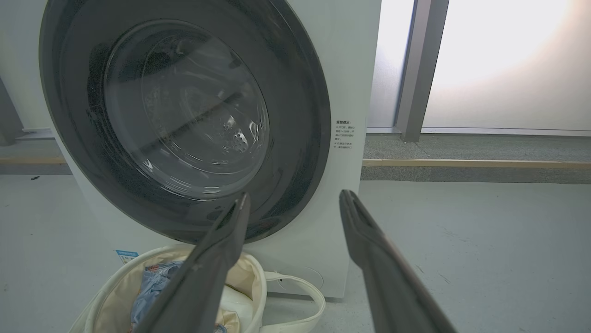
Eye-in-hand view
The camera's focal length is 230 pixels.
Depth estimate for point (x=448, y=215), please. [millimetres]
875 mm

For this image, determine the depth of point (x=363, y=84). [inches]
12.9 in

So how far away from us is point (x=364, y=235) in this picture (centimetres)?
8.2 cm

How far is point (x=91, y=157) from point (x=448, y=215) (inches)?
43.4 in

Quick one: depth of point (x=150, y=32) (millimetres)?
333 mm

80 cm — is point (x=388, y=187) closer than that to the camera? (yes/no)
No

